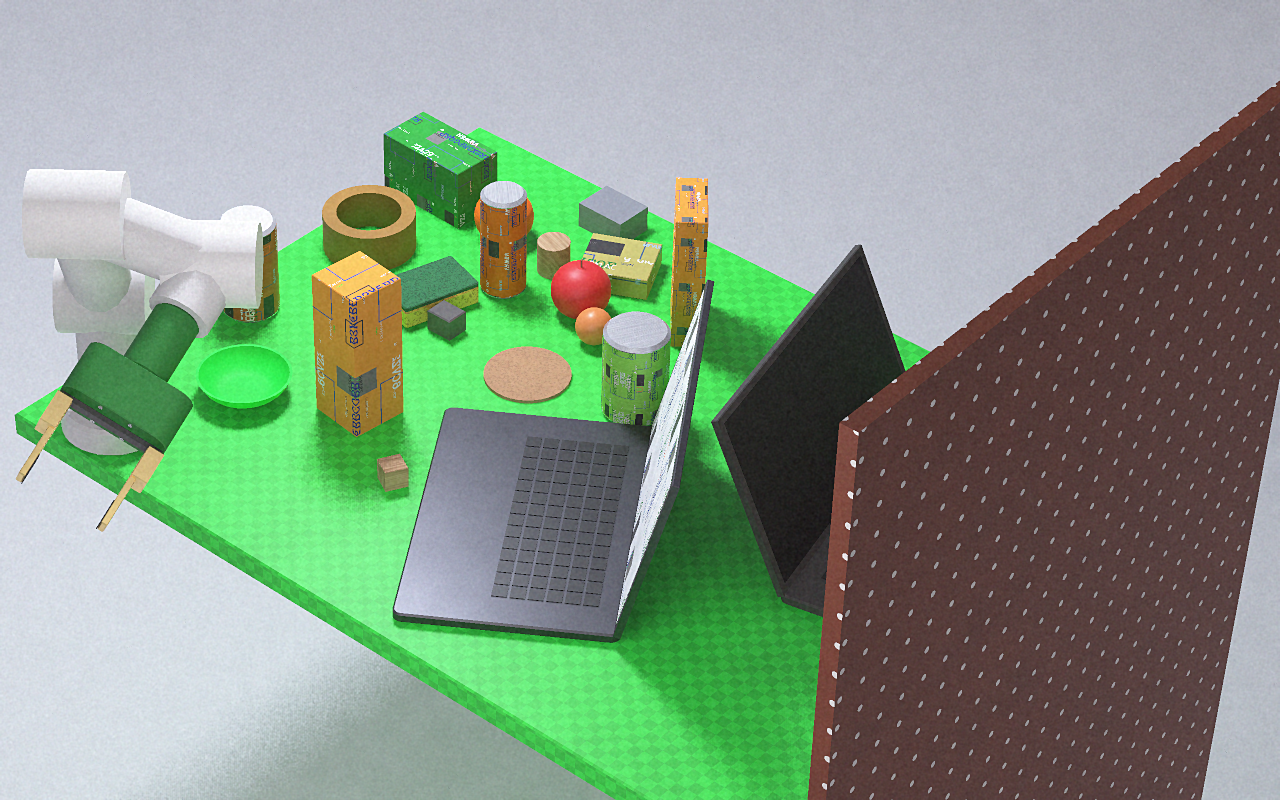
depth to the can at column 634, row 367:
11.9 ft
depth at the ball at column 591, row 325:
12.4 ft
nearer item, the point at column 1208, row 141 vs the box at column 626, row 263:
the point at column 1208, row 141
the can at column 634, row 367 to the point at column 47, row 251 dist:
2.2 ft
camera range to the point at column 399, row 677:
14.3 ft
